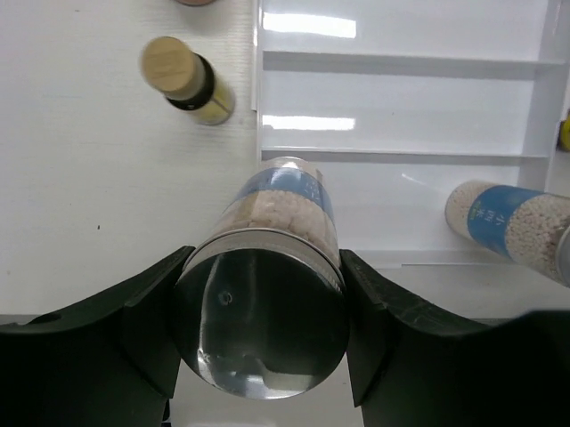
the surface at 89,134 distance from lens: 32.8cm
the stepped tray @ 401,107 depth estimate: 32.8cm
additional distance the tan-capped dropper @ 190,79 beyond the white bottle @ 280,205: 3.8cm
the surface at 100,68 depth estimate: 31.7cm
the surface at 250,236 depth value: 11.3cm
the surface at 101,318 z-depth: 7.4cm
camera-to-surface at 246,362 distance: 11.2cm
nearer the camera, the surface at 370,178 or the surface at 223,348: the surface at 223,348
